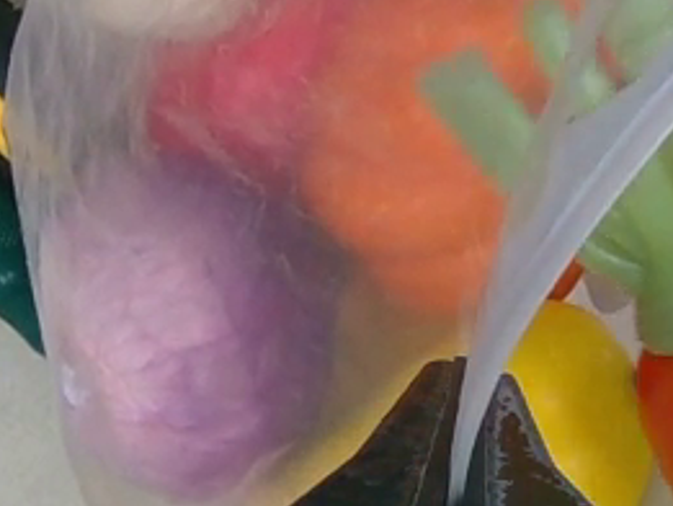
- Which one is closer up, the spot at pixel (439, 484) or the spot at pixel (132, 388)?
A) the spot at pixel (132, 388)
B) the spot at pixel (439, 484)
- B
- 54 centimeters: is the spot at pixel (212, 259) farther than that from the camera?
A) No
B) Yes
- A
- distance camera the spot at pixel (161, 396)
A) 12 centimeters
B) 23 centimeters
- B
- how far away is the spot at pixel (143, 329) from the camera in this shot
A) 15 centimeters
B) 24 centimeters
C) 10 centimeters
- B
